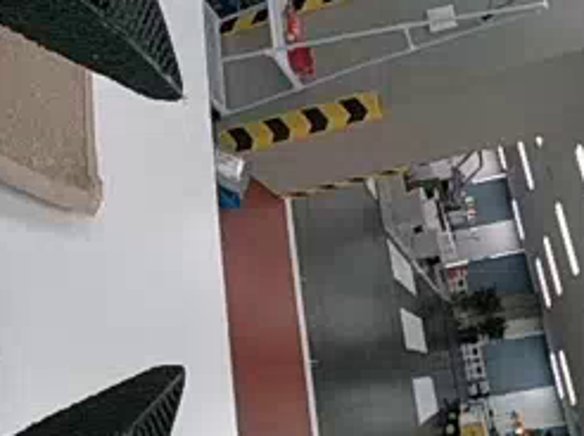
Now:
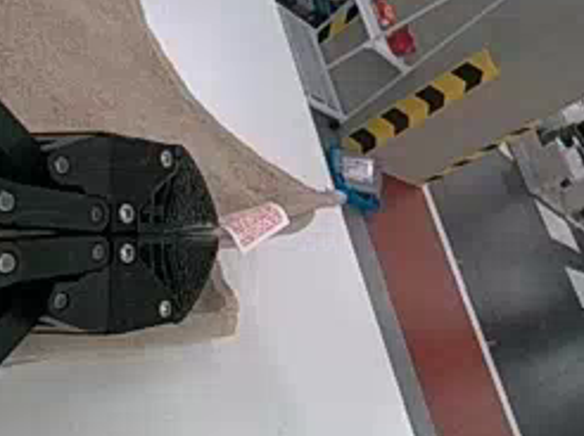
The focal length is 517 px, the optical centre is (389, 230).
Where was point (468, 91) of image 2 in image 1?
[351, 123]
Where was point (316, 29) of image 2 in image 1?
[221, 19]
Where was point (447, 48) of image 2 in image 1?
[341, 79]
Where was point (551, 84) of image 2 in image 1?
[424, 139]
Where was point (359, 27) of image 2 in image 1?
[264, 32]
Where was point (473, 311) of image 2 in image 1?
[305, 329]
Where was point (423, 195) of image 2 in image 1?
[284, 208]
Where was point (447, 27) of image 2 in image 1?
[346, 60]
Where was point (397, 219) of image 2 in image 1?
[254, 224]
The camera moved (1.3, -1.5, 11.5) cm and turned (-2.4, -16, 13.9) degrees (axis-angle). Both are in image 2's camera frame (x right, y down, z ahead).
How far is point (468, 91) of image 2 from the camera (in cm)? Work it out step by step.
Match in image 1: (351, 123)
Lens distortion: small
With the camera's turn undone = (351, 123) rotated by (2.4, 16, -13.9) degrees = (468, 94)
Disparity in y = 94 - 91 = 3 px, too small to triangulate
Depth by eye: about 226.3 cm
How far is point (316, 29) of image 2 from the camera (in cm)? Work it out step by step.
Match in image 1: (221, 19)
Lens distortion: small
With the camera's turn undone = (221, 19) rotated by (2.4, 16, -13.9) degrees = (323, 35)
Disparity in x = 323 - 316 = 7 px, too small to triangulate
Depth by eye: about 263.2 cm
